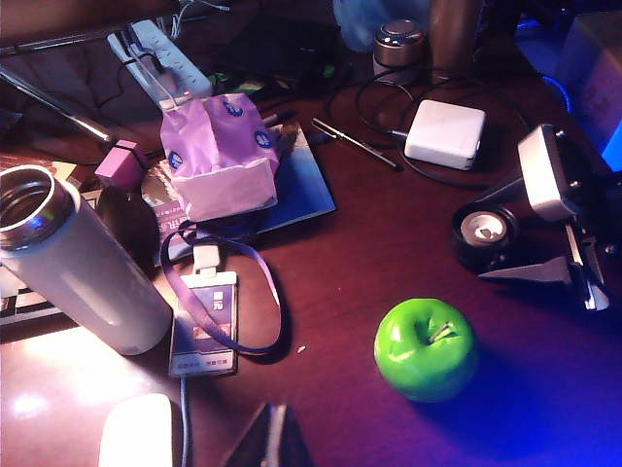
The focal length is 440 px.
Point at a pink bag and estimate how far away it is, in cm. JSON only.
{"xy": [217, 140], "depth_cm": 44.7}
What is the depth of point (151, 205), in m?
0.517
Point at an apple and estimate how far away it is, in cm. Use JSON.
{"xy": [424, 344], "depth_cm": 33.5}
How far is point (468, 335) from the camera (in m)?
0.338
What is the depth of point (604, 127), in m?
0.590
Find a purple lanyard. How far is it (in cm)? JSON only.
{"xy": [195, 306], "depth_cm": 43.5}
